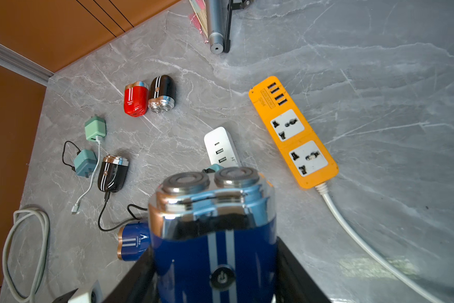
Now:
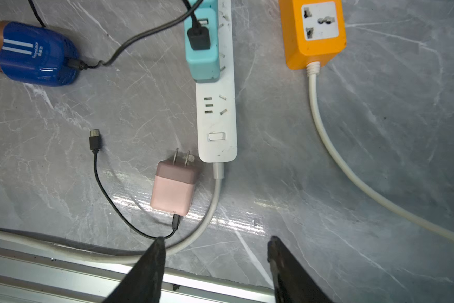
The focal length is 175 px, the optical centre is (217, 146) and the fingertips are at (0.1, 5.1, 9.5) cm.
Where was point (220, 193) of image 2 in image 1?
out of view
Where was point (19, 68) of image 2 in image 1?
[130, 254]
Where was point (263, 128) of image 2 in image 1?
[302, 251]
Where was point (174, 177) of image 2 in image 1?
out of view
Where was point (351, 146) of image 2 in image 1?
[403, 248]
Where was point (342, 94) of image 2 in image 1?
[363, 197]
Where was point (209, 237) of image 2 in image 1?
out of view
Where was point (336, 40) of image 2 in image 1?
[327, 168]
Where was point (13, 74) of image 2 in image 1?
[127, 258]
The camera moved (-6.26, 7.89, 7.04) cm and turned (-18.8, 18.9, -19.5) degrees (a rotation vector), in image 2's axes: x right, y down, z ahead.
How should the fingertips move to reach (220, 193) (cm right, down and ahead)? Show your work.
Same point in image 1: out of view, so can't triangulate
Depth: about 19.2 cm
Right of the camera: about 0.3 cm
Down from the camera: about 4.8 cm
Offset = (right, down, depth) - fingertips = (0.3, 4.8, 19.2) - (0.1, 5.1, 9.5) = (0.2, -0.3, 9.7) cm
Between the fingers? no
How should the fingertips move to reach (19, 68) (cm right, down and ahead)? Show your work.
Same point in image 1: (130, 254)
Lens distortion: small, but non-square pixels can throw off triangulation
Depth: about 17.6 cm
Right of the camera: about -20.0 cm
Down from the camera: about -7.3 cm
Offset = (right, down, depth) - fingertips = (-20.0, -7.3, 17.6) - (0.1, 5.1, 9.5) = (-20.1, -12.4, 8.1) cm
Between the fingers? no
